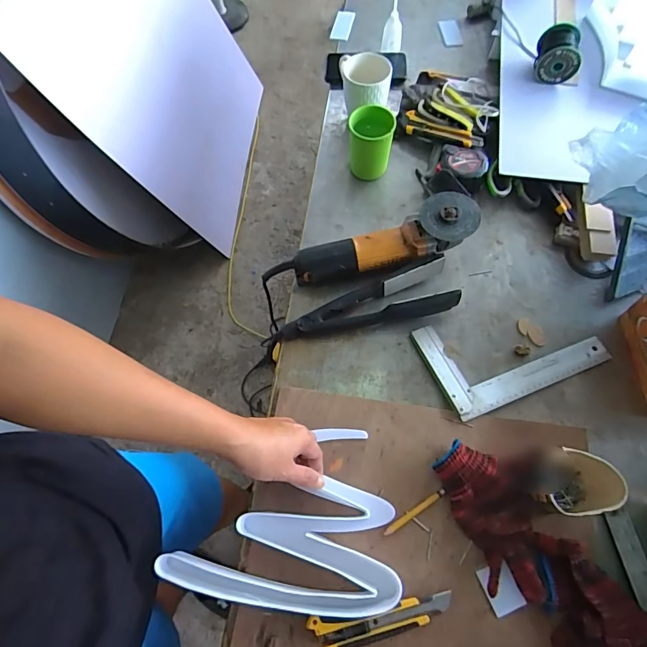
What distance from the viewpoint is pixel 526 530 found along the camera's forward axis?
51.0 cm

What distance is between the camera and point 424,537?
0.532m

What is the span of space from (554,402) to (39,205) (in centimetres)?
119.8

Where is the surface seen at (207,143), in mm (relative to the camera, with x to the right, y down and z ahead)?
(-492, -762, 1812)

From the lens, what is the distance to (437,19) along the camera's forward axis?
949 mm

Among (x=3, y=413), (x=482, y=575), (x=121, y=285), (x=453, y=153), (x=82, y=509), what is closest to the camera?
(x=3, y=413)

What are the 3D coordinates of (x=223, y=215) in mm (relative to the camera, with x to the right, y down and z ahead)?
(-437, -473, 1869)

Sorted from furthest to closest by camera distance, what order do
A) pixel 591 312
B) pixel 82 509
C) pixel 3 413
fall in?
pixel 591 312 → pixel 82 509 → pixel 3 413

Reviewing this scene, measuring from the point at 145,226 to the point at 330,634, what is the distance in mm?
1270

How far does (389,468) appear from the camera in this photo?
564 millimetres

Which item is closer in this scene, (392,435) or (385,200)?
(392,435)

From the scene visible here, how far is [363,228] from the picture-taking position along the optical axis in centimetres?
74.1

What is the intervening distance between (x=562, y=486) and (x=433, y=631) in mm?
233

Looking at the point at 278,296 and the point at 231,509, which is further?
the point at 278,296

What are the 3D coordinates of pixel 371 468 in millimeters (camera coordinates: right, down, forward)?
(63, 191, 565)

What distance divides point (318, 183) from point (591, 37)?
23.71 inches

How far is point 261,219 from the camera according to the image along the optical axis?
162.0cm

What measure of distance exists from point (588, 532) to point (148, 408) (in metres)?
0.572

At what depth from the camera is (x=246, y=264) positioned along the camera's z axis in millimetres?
1552

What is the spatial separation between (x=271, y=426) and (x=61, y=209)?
936mm

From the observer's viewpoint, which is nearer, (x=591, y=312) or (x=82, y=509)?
(x=82, y=509)

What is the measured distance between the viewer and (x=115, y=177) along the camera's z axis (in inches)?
48.81

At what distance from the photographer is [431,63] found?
93.6 centimetres
